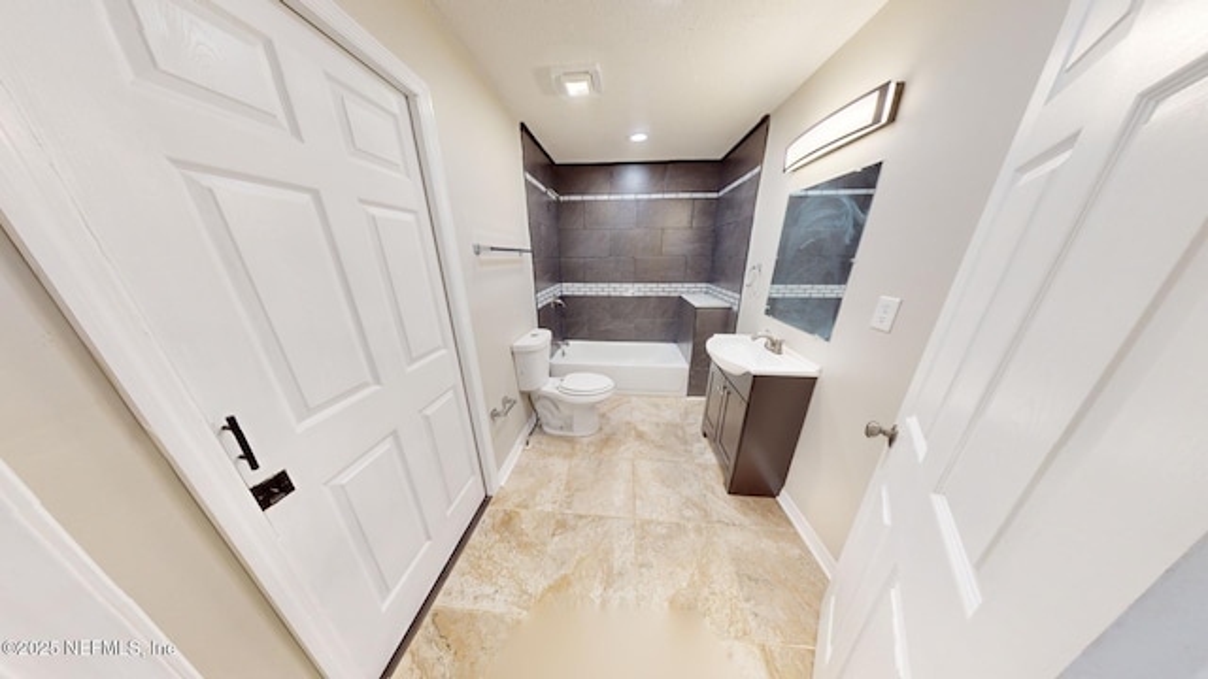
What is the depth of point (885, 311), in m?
1.149
